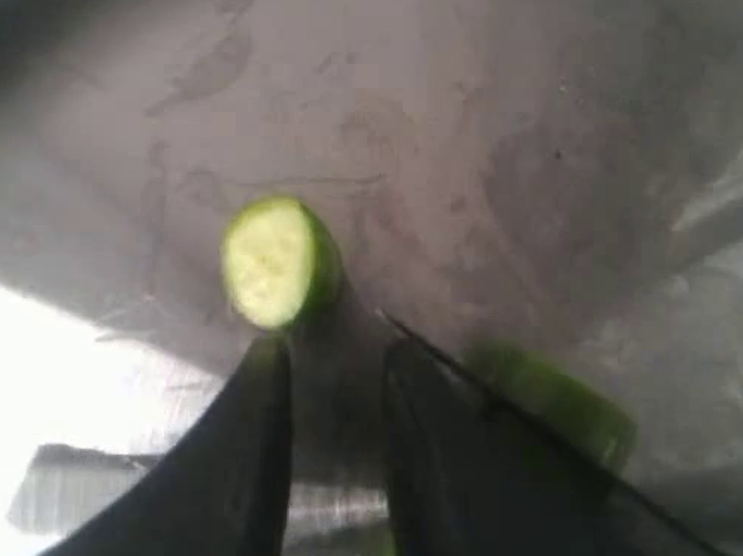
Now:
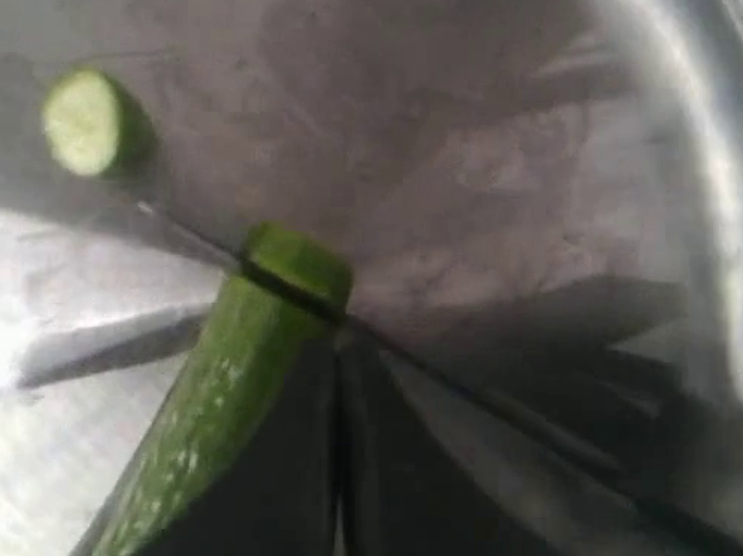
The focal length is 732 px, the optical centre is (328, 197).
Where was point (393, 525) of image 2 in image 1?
on the gripper
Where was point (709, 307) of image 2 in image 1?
out of view
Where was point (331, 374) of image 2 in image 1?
on the gripper
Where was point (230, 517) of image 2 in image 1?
on the gripper
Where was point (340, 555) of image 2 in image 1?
on the gripper
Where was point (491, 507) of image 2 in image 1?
on the gripper
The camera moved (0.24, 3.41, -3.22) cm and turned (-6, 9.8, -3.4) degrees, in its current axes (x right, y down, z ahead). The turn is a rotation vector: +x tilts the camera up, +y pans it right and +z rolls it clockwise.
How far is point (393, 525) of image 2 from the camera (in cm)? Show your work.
Match in image 1: it moves with the camera, so can't triangulate
Estimated depth ≈ 6.8 cm
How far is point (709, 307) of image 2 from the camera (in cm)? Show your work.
Match in image 1: out of view, so can't triangulate
Estimated depth ≈ 19.0 cm
